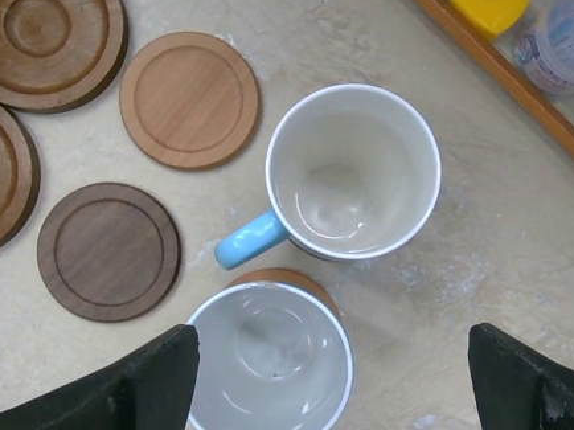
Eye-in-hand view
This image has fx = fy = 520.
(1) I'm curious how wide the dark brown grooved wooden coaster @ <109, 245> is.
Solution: 9.0 cm
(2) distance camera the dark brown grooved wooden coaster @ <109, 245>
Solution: 33.2 cm
